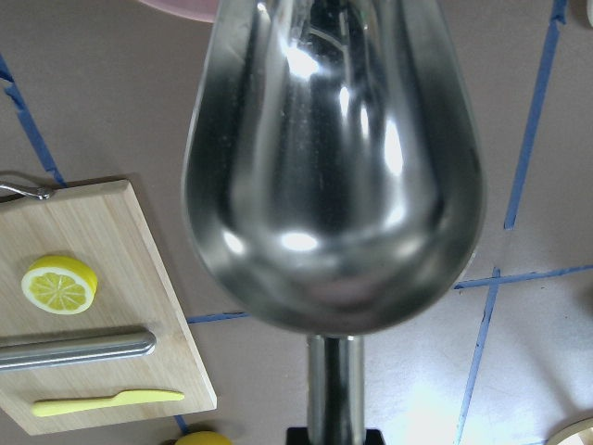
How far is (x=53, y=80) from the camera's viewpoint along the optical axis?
30.4 cm

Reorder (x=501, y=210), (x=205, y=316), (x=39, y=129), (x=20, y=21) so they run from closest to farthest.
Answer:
(x=20, y=21) < (x=39, y=129) < (x=501, y=210) < (x=205, y=316)

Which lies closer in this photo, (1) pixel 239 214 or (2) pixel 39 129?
(1) pixel 239 214

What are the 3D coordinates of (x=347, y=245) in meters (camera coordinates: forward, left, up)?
(0.103, -0.012, -0.006)

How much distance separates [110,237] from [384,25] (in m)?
0.32

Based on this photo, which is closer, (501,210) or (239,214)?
(239,214)

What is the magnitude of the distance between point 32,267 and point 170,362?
7.17 inches

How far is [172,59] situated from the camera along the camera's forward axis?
0.991ft

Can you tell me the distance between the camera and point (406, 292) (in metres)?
0.11

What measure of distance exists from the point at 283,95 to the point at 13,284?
394 mm

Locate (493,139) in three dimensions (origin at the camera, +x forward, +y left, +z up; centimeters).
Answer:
(36.3, -16.6, 6.9)

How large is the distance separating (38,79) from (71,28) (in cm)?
4.7

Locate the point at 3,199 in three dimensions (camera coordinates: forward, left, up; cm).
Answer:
(35.2, 24.3, 1.8)

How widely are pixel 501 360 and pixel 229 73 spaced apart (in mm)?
567

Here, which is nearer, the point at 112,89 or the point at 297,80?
the point at 297,80

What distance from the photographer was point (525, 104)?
346 millimetres

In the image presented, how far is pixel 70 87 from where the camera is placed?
30.8cm

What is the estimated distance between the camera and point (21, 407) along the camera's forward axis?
0.50 m

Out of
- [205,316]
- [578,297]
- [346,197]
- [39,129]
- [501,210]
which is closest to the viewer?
[346,197]

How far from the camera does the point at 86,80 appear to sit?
305 mm

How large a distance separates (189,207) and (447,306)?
1.394ft

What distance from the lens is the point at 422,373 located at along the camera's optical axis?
555mm

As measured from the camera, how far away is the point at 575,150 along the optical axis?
37.6cm
